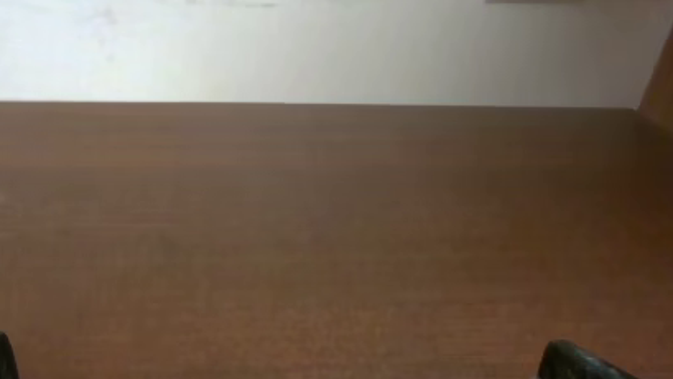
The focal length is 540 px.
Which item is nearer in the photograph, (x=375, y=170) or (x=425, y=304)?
(x=425, y=304)

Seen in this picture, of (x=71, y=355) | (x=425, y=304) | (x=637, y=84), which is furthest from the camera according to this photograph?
(x=637, y=84)

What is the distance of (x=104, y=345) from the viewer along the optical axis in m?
0.300

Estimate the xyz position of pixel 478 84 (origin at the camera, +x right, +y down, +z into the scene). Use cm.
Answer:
(16.9, -12.7, 66.5)

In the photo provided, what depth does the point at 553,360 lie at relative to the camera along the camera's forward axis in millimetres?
96

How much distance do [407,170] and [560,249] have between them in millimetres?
151

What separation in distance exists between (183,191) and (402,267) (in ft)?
0.632

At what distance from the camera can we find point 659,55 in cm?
69.3

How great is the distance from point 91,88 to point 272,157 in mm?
234

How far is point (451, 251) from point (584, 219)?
14.0cm

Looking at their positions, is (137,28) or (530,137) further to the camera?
(530,137)

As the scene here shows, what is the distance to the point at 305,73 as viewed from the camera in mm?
613

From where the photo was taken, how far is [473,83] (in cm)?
66.3

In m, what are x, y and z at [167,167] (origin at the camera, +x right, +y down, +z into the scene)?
(-0.156, -0.020, 0.478)

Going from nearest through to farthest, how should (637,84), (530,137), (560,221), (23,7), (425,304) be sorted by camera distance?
1. (425,304)
2. (560,221)
3. (23,7)
4. (530,137)
5. (637,84)

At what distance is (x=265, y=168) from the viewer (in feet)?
1.626

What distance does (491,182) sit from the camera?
0.522 m

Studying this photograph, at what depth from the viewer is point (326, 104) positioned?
2.100 feet

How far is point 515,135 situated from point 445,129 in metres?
0.078

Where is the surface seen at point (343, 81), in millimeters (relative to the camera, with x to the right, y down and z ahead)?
(6, -126, 627)

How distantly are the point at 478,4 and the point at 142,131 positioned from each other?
0.395 m

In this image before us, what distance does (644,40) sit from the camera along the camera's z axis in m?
0.677

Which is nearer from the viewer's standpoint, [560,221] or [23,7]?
[560,221]
